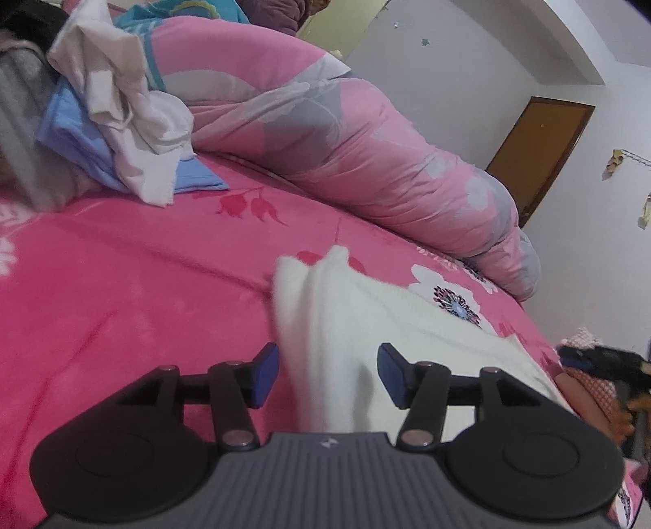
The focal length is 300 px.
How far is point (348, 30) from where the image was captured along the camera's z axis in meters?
1.497

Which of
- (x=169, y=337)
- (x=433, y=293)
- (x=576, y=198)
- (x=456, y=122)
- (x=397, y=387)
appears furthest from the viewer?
(x=456, y=122)

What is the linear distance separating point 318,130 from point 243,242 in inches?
10.44

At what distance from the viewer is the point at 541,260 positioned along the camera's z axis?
1.630m

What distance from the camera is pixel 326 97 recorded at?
44.3 centimetres

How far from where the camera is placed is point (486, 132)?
2.223 meters

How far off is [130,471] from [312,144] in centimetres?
51.0

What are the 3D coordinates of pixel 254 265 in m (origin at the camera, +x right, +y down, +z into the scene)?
(-0.069, -0.015, 0.285)

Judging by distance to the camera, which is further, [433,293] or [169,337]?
[433,293]

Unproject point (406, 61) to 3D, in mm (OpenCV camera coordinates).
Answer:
(631, -1753, 1909)

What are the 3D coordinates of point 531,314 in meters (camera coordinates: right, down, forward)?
(1.274, 0.208, 1.579)

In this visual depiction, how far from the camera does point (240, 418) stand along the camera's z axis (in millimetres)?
69

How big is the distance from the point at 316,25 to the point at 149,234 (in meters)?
2.009

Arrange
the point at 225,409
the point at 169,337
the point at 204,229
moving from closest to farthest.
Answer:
the point at 225,409 → the point at 169,337 → the point at 204,229

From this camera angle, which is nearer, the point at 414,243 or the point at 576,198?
the point at 414,243

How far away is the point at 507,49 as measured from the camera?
175.8cm

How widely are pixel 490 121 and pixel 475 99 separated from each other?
24.4cm

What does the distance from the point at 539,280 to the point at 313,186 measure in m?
0.957

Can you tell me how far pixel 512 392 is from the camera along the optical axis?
0.259 feet

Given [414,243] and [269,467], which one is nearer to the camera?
[269,467]

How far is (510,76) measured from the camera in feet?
6.254

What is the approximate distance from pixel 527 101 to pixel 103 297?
10.614 ft

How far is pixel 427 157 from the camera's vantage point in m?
0.592
